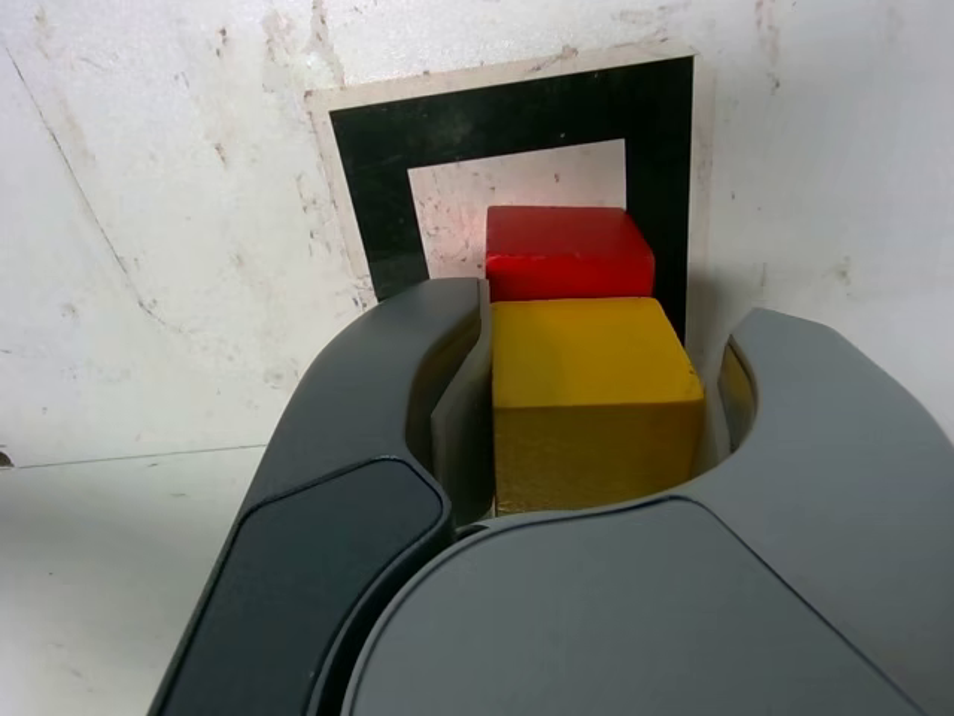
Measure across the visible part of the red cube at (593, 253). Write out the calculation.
True size ≈ 3.9 cm
Edges: (486, 253), (652, 253)
Apparent size = 652 - 486 = 166 px
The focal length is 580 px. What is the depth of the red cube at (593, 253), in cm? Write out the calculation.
Depth = focal length · true size / apparent size = 580 · 3.9 / 166 = 13.6 cm
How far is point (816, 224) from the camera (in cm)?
17.2
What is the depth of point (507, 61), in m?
0.152
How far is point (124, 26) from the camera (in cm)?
15.0
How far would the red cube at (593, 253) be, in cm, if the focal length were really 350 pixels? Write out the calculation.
Depth = focal length · true size / apparent size = 350 · 3.9 / 166 = 8.2 cm
